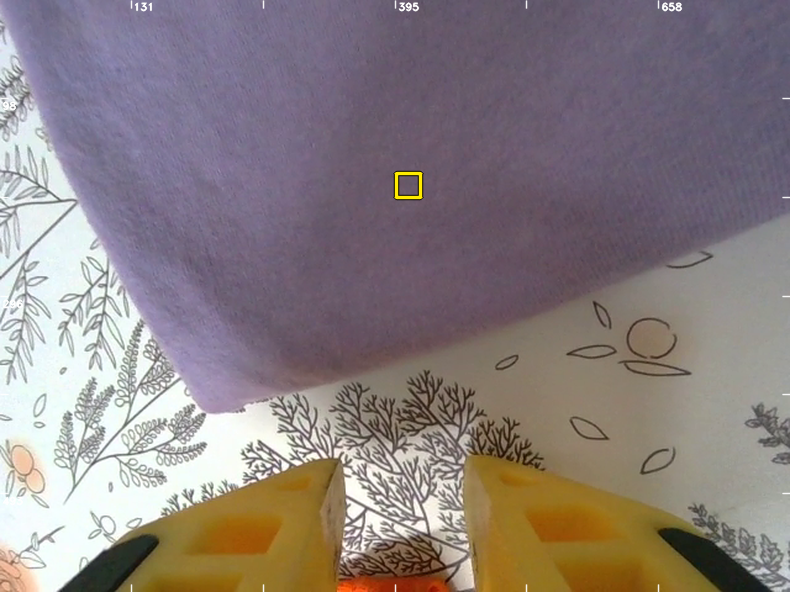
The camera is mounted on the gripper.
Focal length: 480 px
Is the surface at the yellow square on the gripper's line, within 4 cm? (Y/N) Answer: N
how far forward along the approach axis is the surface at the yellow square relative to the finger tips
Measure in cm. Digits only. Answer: 0.6
